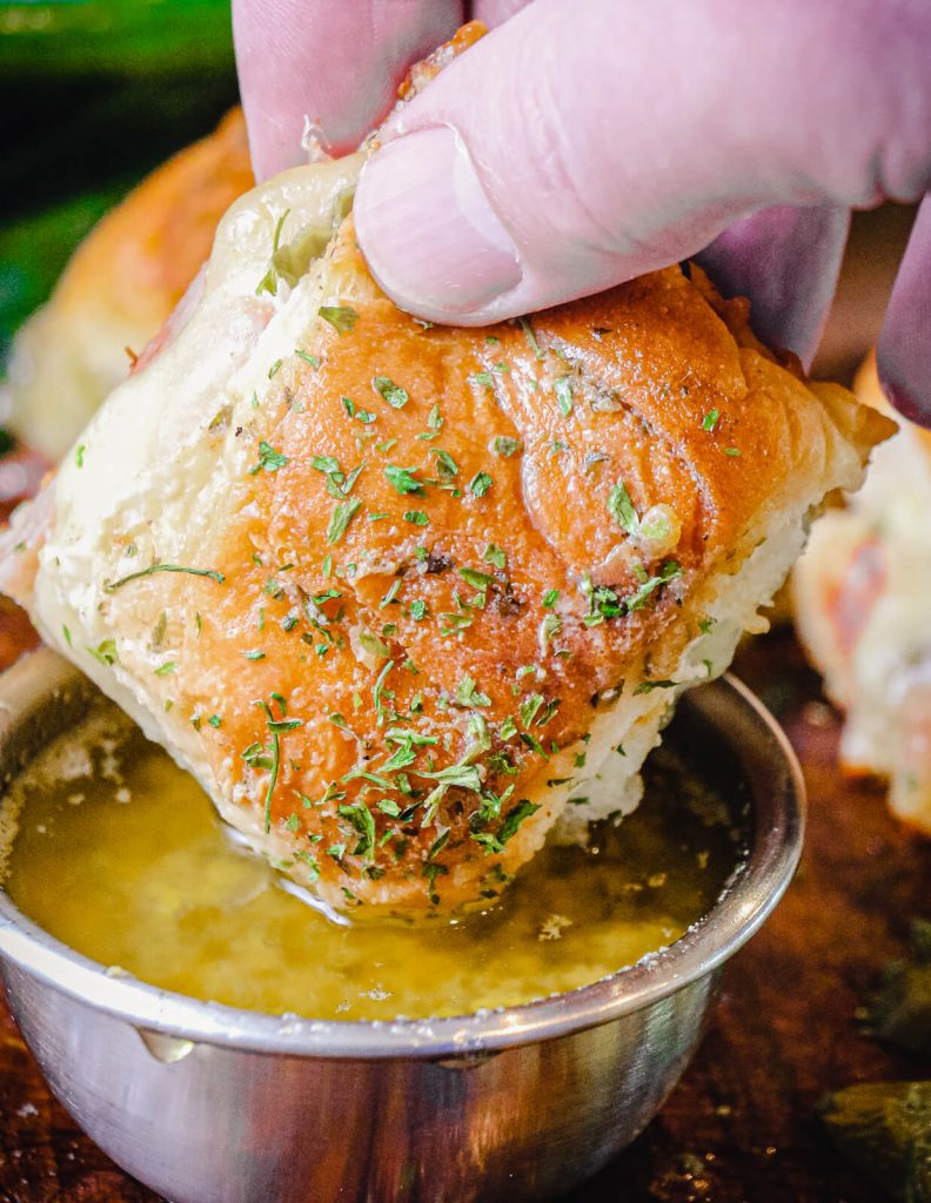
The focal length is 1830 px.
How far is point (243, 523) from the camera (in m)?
0.18
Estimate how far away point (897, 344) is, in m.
0.23
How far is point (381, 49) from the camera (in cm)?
22.4
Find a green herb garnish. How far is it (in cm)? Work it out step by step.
Position in the image: (163, 569)
Endpoints: (104, 586), (222, 572)
Size in pixels = sqrt((222 - 104)**2 + (586 - 572)**2) = 119 px
Actual size ~ 1.2 cm
Depth = focal length * actual size / size in pixels = 1830 * 1.2 / 119 = 18.5 cm
